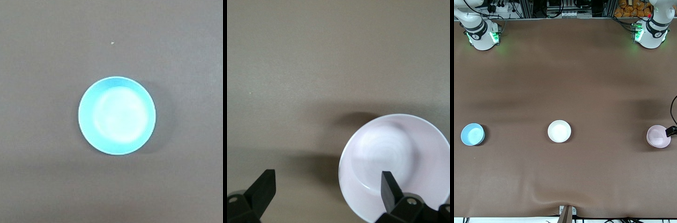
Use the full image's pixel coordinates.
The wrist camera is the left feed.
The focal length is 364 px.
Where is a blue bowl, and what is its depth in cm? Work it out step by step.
Position in the image: (115, 115)
Edges: (117, 76), (117, 155)
Size in the image = 155 − 76 = 79 px
Actual size ≈ 12.3 cm
Distance = focal length × actual size / size in the image = 364 × 12.3 / 79 = 56.7 cm
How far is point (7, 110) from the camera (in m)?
0.610
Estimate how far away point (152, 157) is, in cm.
61.3
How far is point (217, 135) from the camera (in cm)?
60.3
